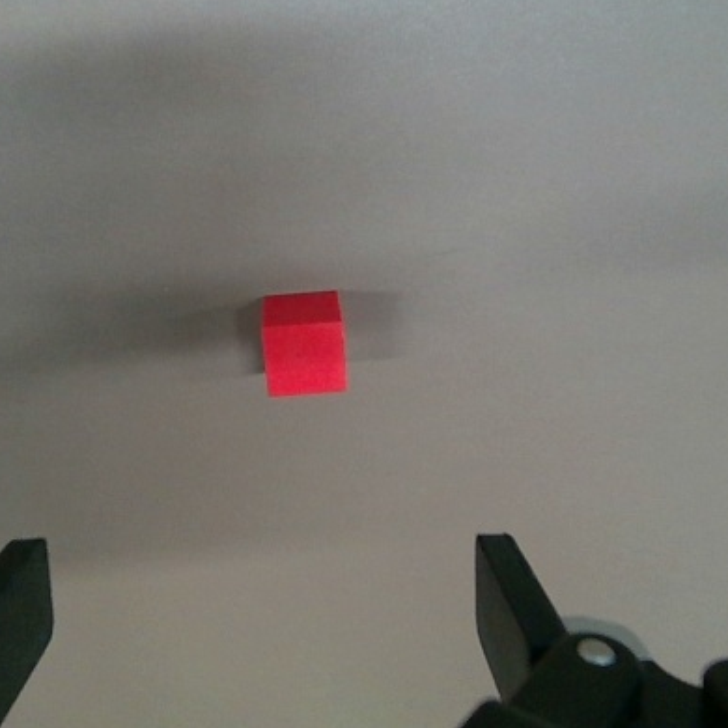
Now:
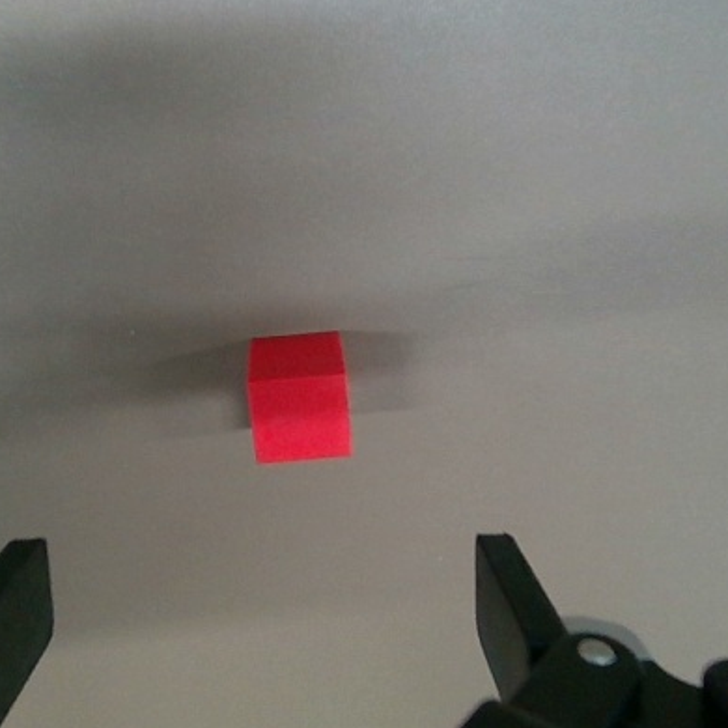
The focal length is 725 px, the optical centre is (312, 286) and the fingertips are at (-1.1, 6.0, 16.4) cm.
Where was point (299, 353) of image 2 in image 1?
[301, 307]
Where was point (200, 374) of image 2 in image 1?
[218, 325]
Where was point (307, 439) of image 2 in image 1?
[311, 376]
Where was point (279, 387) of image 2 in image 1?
[285, 332]
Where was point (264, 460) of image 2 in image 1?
[274, 393]
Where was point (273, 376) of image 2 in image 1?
[280, 324]
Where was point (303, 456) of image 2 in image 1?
[308, 390]
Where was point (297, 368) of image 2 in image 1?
[301, 319]
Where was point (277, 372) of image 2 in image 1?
[283, 321]
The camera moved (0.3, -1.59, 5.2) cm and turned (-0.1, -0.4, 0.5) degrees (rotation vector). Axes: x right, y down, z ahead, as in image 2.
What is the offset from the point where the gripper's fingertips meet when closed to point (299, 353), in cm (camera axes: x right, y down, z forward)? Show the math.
Same point in image 1: (301, 307)
Lens distortion: small
With the camera's turn undone = (301, 307) rotated by (0.1, 0.4, -0.5) degrees = (306, 306)
Shift in y = 306 - 353 = -47 px
Pixels from centre = 306 - 286 = 20 px
Depth = (focal length * move down - pixels from centre * move ahead) / shift = (725 * (-1.59) - 20 * 5.2) / (-47) = (-1152.75 - 104) / (-47) = -1256.75 / (-47) = 26.7 cm
Right of the camera = (x - centre x) * depth / focal length = (299 - 312) * 26.7 / 725 = -0.5 cm
Down from the camera = (y - centre y) * depth / focal length = (353 - 286) * 26.7 / 725 = 2.5 cm
From the fingertips = (right, down, depth) - fingertips = (-0.5, 2.5, 26.7) - (-1.1, 6.0, 16.4) = (0.6, -3.5, 10.3) cm
Between the fingers? no
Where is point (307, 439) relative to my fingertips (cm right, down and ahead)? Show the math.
Same point in image 1: (311, 376)
Lens distortion: small
With the camera's turn undone = (311, 376) rotated by (0.1, 0.4, -0.5) degrees = (317, 375)
Shift in y = 375 - 439 = -64 px
Pixels from centre = 375 - 286 = 89 px
Depth = (focal length * move down - pixels from centre * move ahead) / shift = (725 * (-1.59) - 89 * 5.2) / (-64) = (-1152.75 - 462.8) / (-64) = -1615.55 / (-64) = 25.2 cm
Right of the camera = (x - centre x) * depth / focal length = (307 - 312) * 25.2 / 725 = -0.2 cm
Down from the camera = (y - centre y) * depth / focal length = (439 - 286) * 25.2 / 725 = 5.3 cm
From the fingertips = (right, down, depth) - fingertips = (-0.2, 5.3, 25.2) - (-1.1, 6.0, 16.4) = (0.9, -0.7, 8.8) cm
Between the fingers? no
